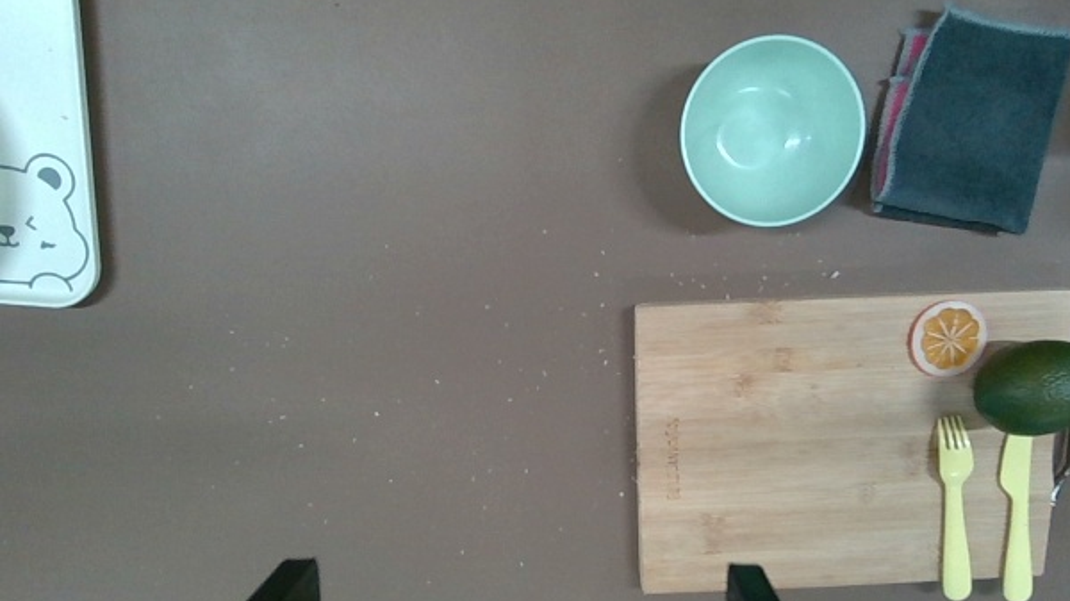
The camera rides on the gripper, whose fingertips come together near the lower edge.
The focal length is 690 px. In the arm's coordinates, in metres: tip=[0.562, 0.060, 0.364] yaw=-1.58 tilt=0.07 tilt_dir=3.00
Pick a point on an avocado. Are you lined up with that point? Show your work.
Avocado: pixel (1042, 386)
Going straight down, the gripper lands at: (560, 317)
Gap right in the picture ≈ 0.324 m
Gap up in the picture ≈ -0.039 m
Picture right, in the arm's axes = (cos(yaw), sin(yaw)) = (cos(-1.58), sin(-1.58)) = (-0.009, -1.000)
Picture up, in the arm's axes = (-sin(yaw), cos(yaw)) = (1.000, -0.009)
Move = gap right × picture right + gap up × picture up = 0.324 × (-0.009, -1.000) + (-0.039) × (1.000, -0.009) = (-0.042, -0.324) m
Target = tip + move = (0.562, 0.060) + (-0.042, -0.324) = (0.520, -0.264) m
Distance to move = √((-0.042)² + (-0.324)²) = 0.327 m
Lined up (within 0.02 m)? 0.327 ≥ 0.02, so no
